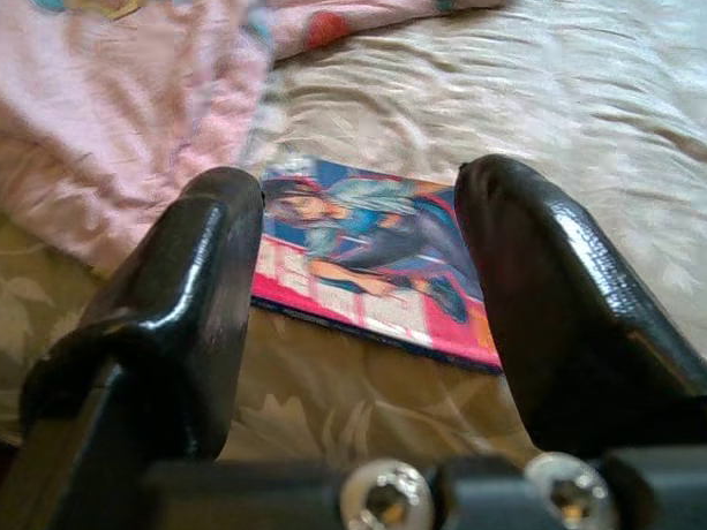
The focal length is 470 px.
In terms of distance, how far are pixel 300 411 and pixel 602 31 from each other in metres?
0.62

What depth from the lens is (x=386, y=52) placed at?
512mm

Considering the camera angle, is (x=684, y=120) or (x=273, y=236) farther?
(x=684, y=120)

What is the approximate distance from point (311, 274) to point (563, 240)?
24.5 centimetres

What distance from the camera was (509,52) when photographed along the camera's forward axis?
53.9cm

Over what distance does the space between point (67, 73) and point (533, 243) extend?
406mm

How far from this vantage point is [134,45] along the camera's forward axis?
1.275 ft

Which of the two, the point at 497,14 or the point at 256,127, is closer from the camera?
the point at 256,127

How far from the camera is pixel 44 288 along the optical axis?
11.91 inches

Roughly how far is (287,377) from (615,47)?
0.58 metres

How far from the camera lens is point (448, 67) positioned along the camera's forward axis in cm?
50.4

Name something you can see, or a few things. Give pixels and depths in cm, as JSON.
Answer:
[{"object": "book", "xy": [371, 266], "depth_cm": 31.0}]

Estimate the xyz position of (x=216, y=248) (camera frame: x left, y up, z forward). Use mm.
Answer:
(19, 2, 65)

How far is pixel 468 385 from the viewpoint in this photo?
0.917ft

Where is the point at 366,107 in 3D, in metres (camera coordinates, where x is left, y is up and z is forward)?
(-0.012, 0.152, 0.443)

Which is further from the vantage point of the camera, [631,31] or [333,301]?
[631,31]

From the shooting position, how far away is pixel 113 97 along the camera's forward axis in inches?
14.12

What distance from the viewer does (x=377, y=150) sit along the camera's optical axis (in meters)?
0.41
